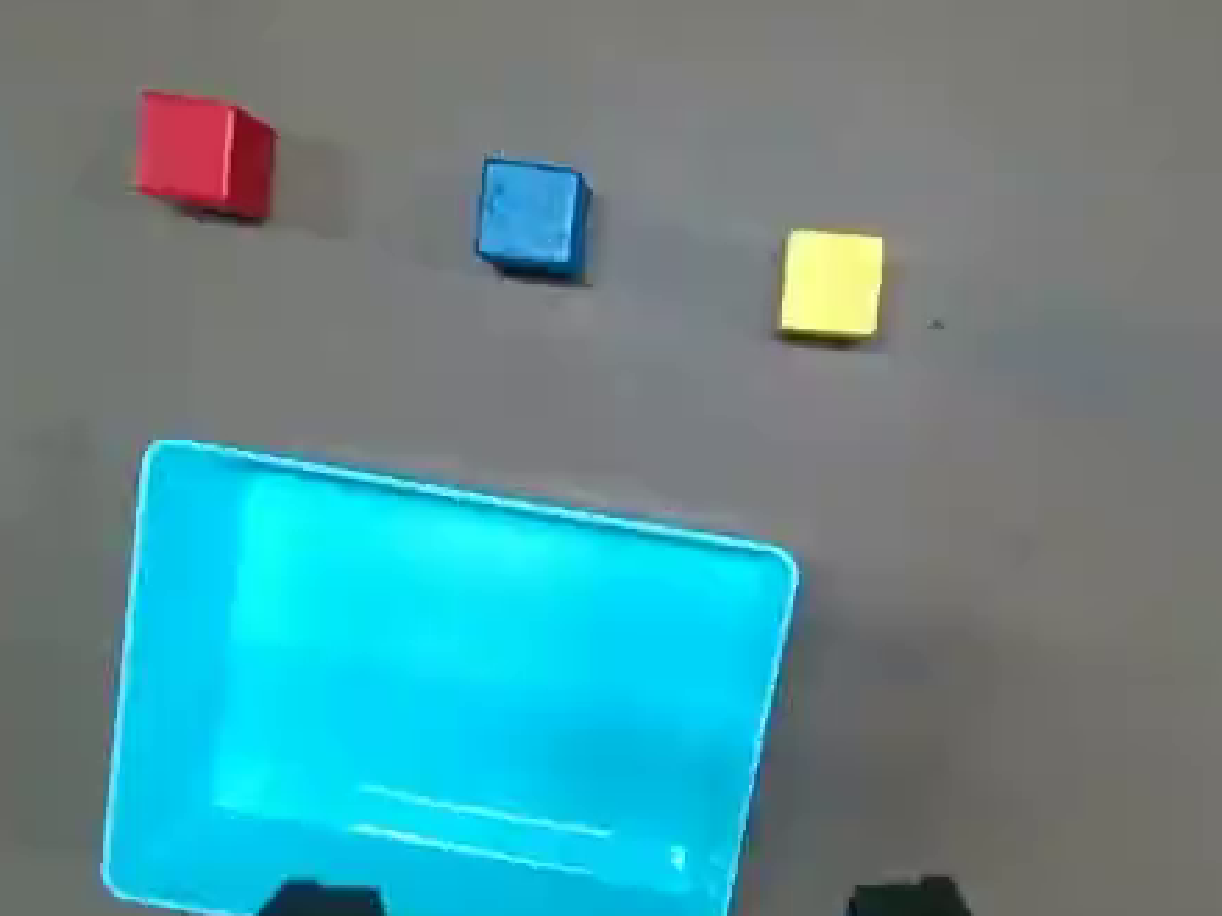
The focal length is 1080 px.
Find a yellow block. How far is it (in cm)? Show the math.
Position in the image: (828, 265)
Endpoints: (826, 338), (835, 235)
Size in the image = sqrt((835 - 826)**2 + (338 - 235)**2) = 103 px
True size ~ 5.1 cm
Depth = focal length * true size / size in the image = 1080 * 5.1 / 103 = 53.5 cm
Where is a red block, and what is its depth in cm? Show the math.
Position in the image: (201, 148)
Endpoints: (198, 207), (213, 97)
Size in the image = sqrt((213 - 198)**2 + (207 - 97)**2) = 111 px
True size ~ 5.5 cm
Depth = focal length * true size / size in the image = 1080 * 5.5 / 111 = 53.5 cm
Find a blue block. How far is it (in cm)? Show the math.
Position in the image: (530, 201)
Endpoints: (477, 212), (585, 224)
Size in the image = sqrt((585 - 477)**2 + (224 - 212)**2) = 109 px
True size ~ 5.5 cm
Depth = focal length * true size / size in the image = 1080 * 5.5 / 109 = 54.5 cm
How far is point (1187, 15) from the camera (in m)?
0.566
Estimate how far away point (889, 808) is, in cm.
63.7
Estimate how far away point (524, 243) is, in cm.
54.5
